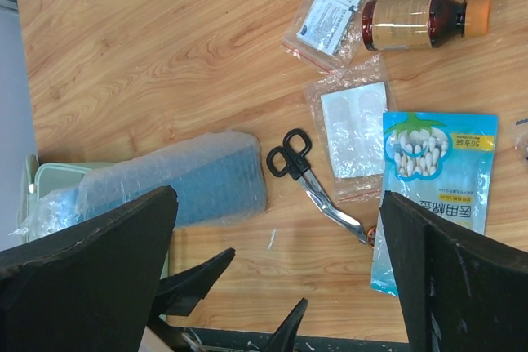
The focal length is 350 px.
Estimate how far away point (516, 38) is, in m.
0.28
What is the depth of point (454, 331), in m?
0.08
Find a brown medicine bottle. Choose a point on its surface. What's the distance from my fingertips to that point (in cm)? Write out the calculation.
Where the fingertips would meet: pixel (277, 196), depth ≈ 14.9 cm
Brown medicine bottle: pixel (415, 21), depth ≈ 28.4 cm
Forward = object depth - fingertip depth = 28.4 - 14.9 = 13.5 cm
Right of the fingertips ≈ 10.8 cm
Down from the fingertips ≈ -12.6 cm
Straight-line distance = √(forward² + right² + down²) = √(13.5² + 10.8² + (-12.6)²) = 21.4 cm
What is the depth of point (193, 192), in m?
0.34
